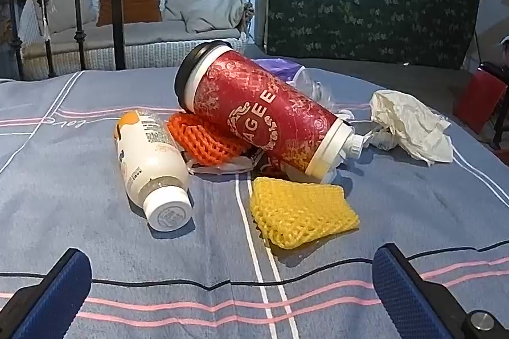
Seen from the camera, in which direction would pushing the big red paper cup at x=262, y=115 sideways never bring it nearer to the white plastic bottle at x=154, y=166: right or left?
right

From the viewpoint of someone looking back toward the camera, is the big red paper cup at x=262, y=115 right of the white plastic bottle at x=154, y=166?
no

